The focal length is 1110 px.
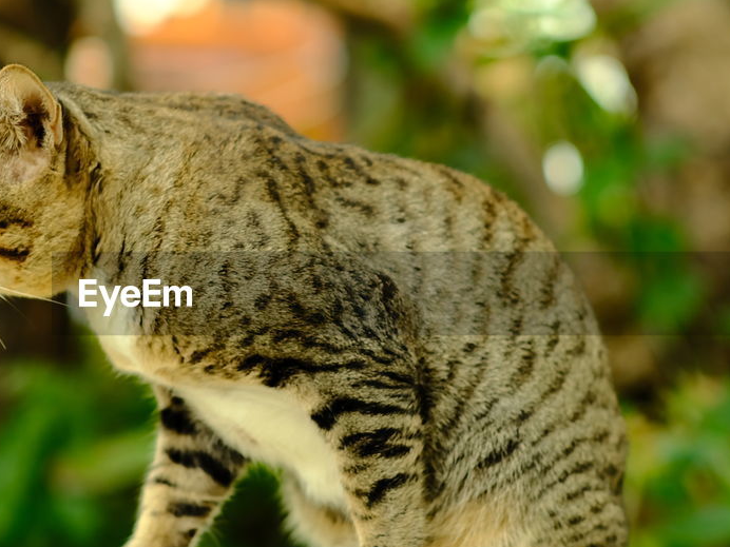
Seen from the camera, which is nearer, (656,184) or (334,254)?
(334,254)

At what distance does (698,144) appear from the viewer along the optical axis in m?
4.43

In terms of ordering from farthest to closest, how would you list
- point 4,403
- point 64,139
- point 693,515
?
point 4,403 > point 693,515 > point 64,139

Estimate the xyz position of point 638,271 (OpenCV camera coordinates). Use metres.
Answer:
(0.95, -0.01, 3.97)

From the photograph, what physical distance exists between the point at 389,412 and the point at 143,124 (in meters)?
0.71

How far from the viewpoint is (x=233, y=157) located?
206 cm

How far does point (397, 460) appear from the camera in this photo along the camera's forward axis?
1960 mm

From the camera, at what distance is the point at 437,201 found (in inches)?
88.1

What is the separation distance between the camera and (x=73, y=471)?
151 inches

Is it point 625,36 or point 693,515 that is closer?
point 693,515

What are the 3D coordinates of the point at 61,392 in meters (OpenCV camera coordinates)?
(-1.08, 0.42, 3.85)

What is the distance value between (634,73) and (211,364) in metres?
3.13

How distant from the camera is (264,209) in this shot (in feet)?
6.56

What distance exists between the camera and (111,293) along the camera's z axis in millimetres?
1991

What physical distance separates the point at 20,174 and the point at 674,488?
2282 millimetres

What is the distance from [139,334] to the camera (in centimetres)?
194

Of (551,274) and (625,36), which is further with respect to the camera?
(625,36)

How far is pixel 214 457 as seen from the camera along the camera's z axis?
2249mm

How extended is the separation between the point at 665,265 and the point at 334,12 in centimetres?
159

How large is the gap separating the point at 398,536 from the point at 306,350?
0.38m

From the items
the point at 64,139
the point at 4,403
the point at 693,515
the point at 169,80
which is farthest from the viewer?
the point at 169,80

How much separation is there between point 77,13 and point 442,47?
63.9 inches

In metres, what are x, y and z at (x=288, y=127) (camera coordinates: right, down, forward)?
(-0.16, -0.31, 2.34)
